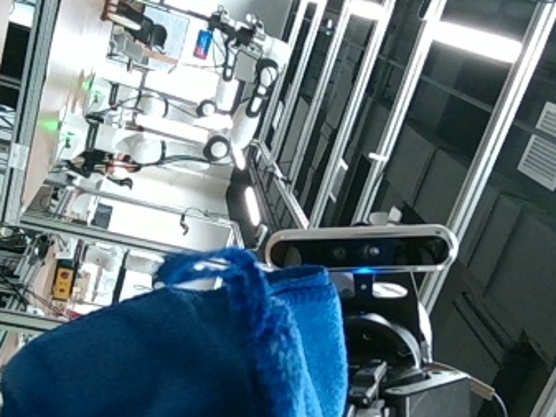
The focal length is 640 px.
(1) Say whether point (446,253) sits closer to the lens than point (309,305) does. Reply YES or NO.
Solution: NO
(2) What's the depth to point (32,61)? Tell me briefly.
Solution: Point (32,61) sits 218.2 cm from the camera.
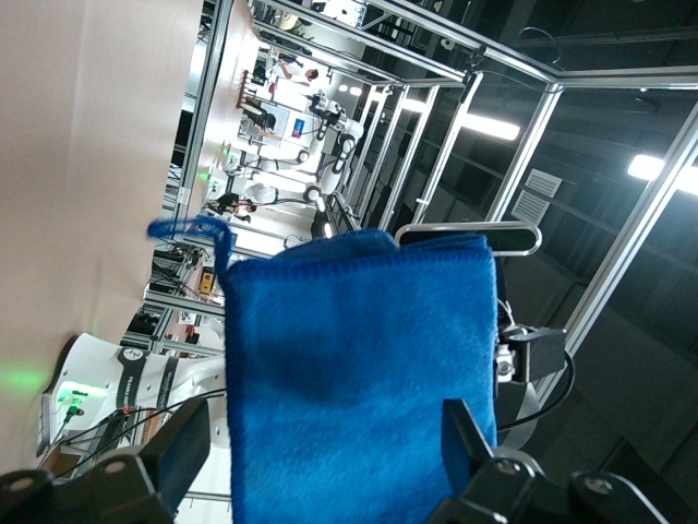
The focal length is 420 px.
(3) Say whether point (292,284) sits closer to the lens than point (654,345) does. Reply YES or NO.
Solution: YES
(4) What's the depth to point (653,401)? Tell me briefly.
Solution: Point (653,401) sits 227.8 cm from the camera.
